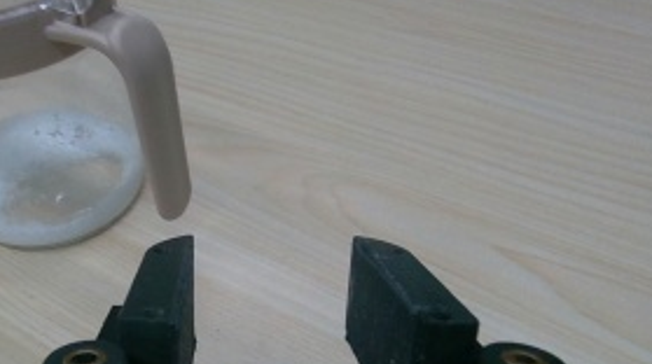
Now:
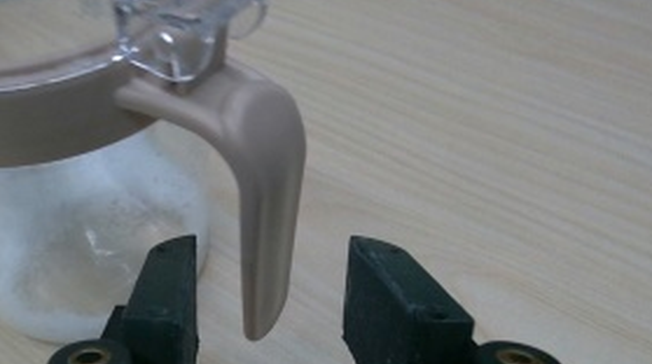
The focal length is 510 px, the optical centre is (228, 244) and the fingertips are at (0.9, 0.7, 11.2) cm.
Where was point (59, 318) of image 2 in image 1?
[30, 227]
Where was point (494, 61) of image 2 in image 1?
[380, 38]
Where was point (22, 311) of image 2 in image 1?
[2, 224]
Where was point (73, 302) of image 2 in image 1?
[41, 217]
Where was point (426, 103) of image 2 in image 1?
[322, 72]
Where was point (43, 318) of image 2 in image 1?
[18, 228]
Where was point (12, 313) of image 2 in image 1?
out of view
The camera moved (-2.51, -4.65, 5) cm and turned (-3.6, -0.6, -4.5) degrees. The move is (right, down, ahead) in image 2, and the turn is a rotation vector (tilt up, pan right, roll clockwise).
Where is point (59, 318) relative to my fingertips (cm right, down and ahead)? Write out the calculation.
Match in image 1: (30, 227)
Lens distortion: small
With the camera's turn undone = (30, 227) rotated by (3.6, 0.6, 4.5) degrees = (38, 180)
Disparity in y = 180 - 318 = -138 px
Pixels from centre = 180 - 244 = -64 px
Depth = (focal length * move down - pixels from centre * move ahead) / disparity = (510 * (-4.65) - (-64) * 5) / (-138) = (-2371.5 - (-320)) / (-138) = -2051.5 / (-138) = 14.9 cm
Right of the camera = (x - centre x) * depth / focal length = (59 - 228) * 14.9 / 510 = -4.9 cm
Down from the camera = (y - centre y) * depth / focal length = (318 - 244) * 14.9 / 510 = 2.2 cm
Offset = (right, down, depth) - fingertips = (-4.9, 2.2, 14.9) - (0.9, 0.7, 11.2) = (-5.8, 1.5, 3.7) cm
Is that point where the fingertips would close? no
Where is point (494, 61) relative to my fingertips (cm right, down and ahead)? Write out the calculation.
Match in image 1: (380, 38)
Lens distortion: small
With the camera's turn undone = (380, 38) rotated by (3.6, 0.6, 4.5) degrees = (408, 12)
Disparity in x = 408 - 494 = -86 px
Pixels from centre = 408 - 228 = 180 px
Depth = (focal length * move right - pixels from centre * move ahead) / disparity = (510 * (-2.51) - 180 * 5) / (-86) = (-1280.1 - 900) / (-86) = -2180.1 / (-86) = 25.3 cm
Right of the camera: about 13.3 cm
Down from the camera: about -9.2 cm
Offset = (right, down, depth) - fingertips = (13.3, -9.2, 25.3) - (0.9, 0.7, 11.2) = (12.4, -9.9, 14.1) cm
Is that point where the fingertips would close? no
